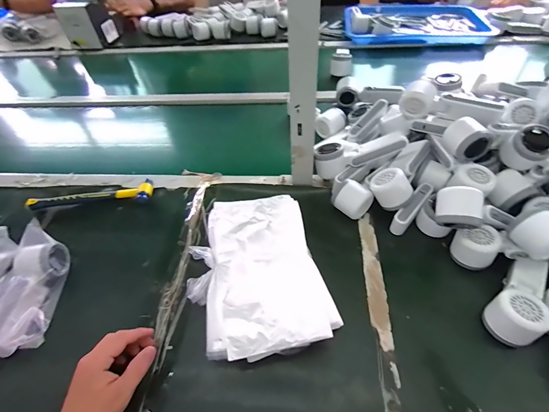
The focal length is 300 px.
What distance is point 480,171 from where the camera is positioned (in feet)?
1.56

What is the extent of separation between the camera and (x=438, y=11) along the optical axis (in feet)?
3.81

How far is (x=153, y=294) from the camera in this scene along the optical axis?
473mm

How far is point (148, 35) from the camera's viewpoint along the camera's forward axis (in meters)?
1.21

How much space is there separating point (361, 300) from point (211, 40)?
1072 mm

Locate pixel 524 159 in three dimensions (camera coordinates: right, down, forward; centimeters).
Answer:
(40.0, -7.5, 47.6)

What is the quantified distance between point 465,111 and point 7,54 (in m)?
1.76

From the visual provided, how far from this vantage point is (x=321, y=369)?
0.40 metres

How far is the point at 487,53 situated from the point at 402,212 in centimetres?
87.9

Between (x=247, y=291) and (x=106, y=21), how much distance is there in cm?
123.5

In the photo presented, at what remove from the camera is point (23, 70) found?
149.8 centimetres

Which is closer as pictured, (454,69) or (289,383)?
(289,383)

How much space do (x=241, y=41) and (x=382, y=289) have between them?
3.551 feet

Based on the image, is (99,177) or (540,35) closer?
(99,177)

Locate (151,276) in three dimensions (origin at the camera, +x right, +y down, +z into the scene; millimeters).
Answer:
(-207, 119, 501)

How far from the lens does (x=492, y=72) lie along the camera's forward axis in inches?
39.76

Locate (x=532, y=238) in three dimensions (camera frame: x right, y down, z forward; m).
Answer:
(0.353, 0.044, 0.407)

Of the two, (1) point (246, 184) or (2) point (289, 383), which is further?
(1) point (246, 184)

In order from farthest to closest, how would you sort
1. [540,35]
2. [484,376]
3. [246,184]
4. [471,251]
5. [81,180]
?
[540,35] → [81,180] → [246,184] → [471,251] → [484,376]

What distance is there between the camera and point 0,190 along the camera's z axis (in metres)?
0.66

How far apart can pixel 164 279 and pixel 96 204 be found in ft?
0.81

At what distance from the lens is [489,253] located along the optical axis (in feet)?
1.44

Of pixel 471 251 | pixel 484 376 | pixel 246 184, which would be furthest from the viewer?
pixel 246 184
